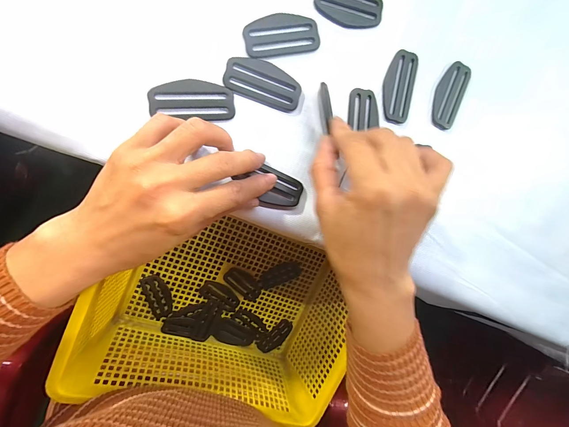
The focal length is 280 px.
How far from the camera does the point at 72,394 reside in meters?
0.262

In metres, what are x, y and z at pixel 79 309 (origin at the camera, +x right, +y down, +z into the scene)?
(-0.180, 0.085, 0.246)

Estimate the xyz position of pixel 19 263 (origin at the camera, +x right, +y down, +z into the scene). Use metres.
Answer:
(-0.162, 0.030, 0.170)

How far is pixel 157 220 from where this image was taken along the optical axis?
157 millimetres

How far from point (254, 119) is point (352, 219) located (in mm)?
112

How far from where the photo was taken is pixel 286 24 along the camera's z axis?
0.700ft

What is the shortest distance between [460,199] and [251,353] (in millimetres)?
401

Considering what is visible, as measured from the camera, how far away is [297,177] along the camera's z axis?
230 millimetres

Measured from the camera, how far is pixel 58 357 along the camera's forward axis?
249mm

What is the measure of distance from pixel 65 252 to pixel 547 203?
0.500 metres

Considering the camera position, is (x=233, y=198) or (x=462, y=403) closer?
(x=233, y=198)

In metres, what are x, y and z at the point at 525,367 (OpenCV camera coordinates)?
(0.594, 0.378, 0.687)

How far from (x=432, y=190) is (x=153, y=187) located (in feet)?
0.562

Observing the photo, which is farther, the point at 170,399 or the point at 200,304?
the point at 200,304

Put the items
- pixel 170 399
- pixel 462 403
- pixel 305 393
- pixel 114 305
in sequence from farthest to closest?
1. pixel 462 403
2. pixel 305 393
3. pixel 114 305
4. pixel 170 399

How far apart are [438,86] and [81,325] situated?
1.278ft

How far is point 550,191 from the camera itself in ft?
1.256

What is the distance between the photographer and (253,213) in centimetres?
22.4

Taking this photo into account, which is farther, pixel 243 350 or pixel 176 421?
pixel 243 350

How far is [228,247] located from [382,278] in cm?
23.9

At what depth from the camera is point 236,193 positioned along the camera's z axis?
182 mm

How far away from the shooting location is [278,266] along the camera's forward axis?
40.4cm

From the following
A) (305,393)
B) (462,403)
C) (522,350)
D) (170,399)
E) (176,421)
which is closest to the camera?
(176,421)
